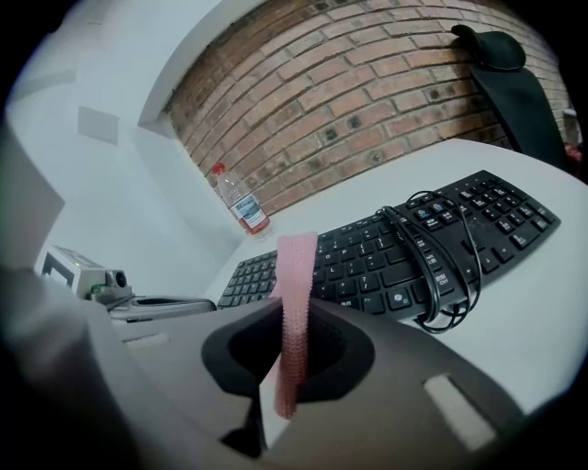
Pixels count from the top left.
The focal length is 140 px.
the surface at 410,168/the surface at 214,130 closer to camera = The surface at 410,168.
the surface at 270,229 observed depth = 358 mm.
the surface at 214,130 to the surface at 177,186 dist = 257 mm.
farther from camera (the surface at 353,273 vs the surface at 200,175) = The surface at 200,175.
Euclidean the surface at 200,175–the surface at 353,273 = 681 mm.
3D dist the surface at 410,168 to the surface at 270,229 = 377 mm.
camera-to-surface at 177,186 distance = 435 mm.
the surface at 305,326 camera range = 81 mm.
